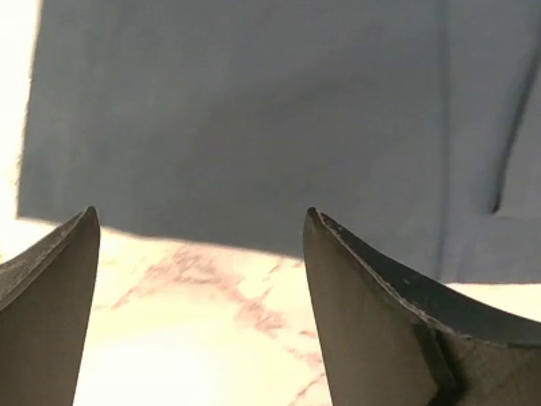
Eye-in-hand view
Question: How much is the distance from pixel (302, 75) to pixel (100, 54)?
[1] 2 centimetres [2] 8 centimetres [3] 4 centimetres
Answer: [2]

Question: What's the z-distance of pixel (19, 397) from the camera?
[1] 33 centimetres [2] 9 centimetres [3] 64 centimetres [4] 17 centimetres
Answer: [2]

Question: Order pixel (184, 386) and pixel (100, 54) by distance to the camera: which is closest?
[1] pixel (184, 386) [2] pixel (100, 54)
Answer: [2]

